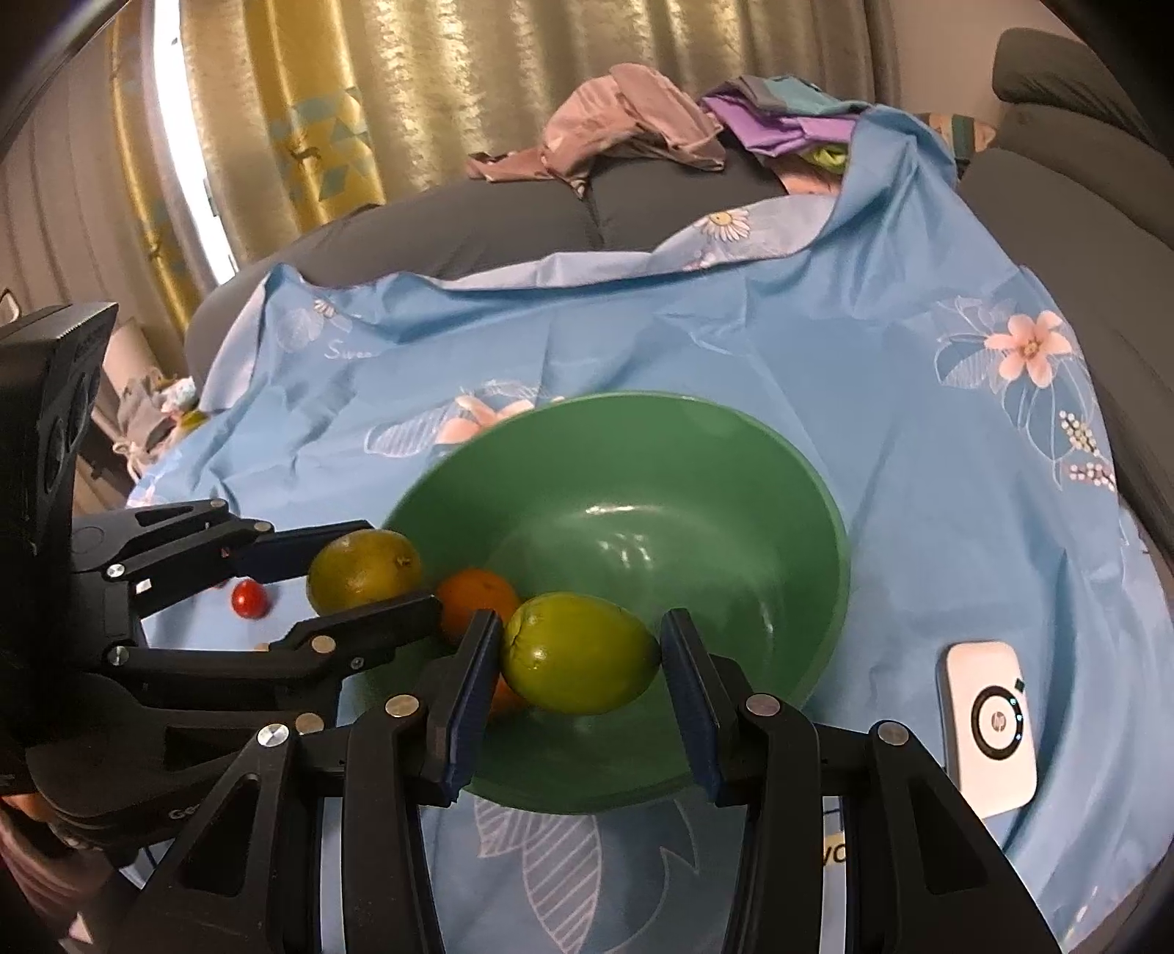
1. To slide the green fruit seen at column 577, row 654 toward the red tomato seen at column 250, row 601, which way should I push it, right or left, from the camera's view?
left
2. From the point of view of a person staring straight into this camera, is the red tomato seen at column 250, row 601 toward their left or right?
right
